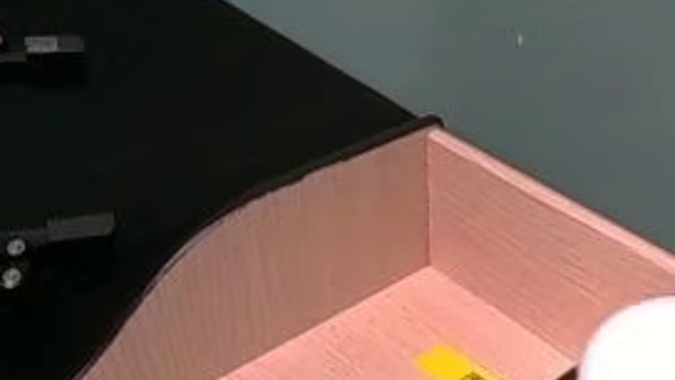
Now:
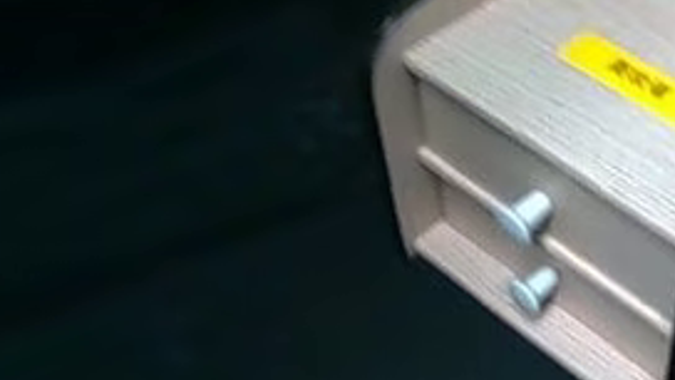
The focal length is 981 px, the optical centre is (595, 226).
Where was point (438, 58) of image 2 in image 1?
out of view
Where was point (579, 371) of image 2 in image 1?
out of view
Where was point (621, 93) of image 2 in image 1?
out of view
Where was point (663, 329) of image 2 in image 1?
out of view
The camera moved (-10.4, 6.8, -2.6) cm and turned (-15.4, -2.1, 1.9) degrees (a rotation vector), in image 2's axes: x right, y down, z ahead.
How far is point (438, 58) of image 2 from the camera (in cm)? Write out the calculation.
In image 1: out of view, so can't triangulate
Estimated depth ≈ 27.5 cm
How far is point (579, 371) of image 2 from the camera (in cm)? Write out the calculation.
In image 1: out of view, so can't triangulate
Estimated depth ≈ 30.2 cm
